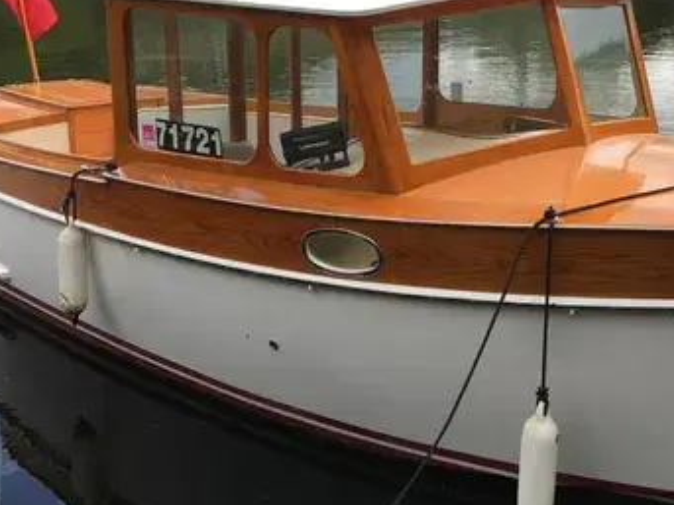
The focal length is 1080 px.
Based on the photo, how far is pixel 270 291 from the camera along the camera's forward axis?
6215 millimetres

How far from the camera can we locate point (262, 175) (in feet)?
21.3

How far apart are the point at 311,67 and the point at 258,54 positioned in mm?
384

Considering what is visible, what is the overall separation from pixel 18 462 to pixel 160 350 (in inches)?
43.5

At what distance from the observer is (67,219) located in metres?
7.40

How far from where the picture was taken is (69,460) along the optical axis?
707 cm

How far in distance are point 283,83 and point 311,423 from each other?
206cm

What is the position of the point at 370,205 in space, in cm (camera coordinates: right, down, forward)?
(18, -26, 585)

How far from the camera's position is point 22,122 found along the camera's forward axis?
374 inches

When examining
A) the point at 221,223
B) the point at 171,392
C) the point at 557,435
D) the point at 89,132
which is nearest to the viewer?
the point at 557,435

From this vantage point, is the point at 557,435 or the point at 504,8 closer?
the point at 557,435

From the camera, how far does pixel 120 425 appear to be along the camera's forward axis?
744cm

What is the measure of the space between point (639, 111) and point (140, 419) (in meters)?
3.93

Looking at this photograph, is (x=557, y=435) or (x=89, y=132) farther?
(x=89, y=132)

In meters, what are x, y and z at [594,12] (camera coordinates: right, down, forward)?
(1.64, -1.53, 6.76)

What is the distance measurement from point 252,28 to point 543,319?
2.52 metres

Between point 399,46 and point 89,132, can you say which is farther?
point 89,132

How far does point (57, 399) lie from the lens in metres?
7.86

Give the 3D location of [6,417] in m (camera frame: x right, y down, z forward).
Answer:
(-2.27, 1.14, 7.70)

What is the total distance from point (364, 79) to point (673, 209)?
181 centimetres

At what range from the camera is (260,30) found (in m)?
6.37

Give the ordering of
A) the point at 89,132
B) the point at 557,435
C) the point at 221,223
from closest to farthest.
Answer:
1. the point at 557,435
2. the point at 221,223
3. the point at 89,132

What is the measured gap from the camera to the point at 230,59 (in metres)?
6.93
